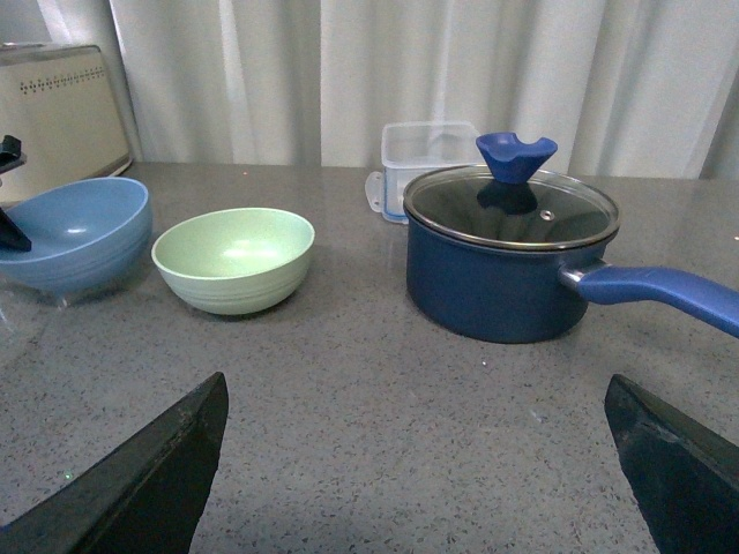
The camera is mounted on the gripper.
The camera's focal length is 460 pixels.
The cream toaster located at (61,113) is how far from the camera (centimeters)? Approx. 59.6 cm.
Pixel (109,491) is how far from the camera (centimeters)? Approx. 6.5 cm.
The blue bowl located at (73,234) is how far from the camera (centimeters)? Approx. 45.5 cm.
